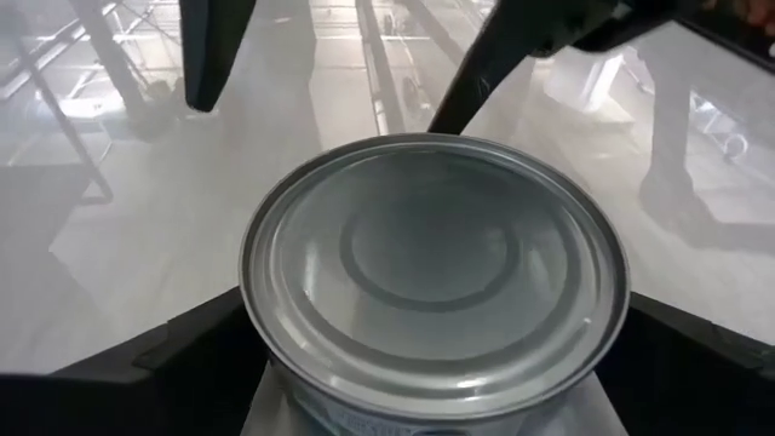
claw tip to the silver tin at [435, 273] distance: 2.5 cm
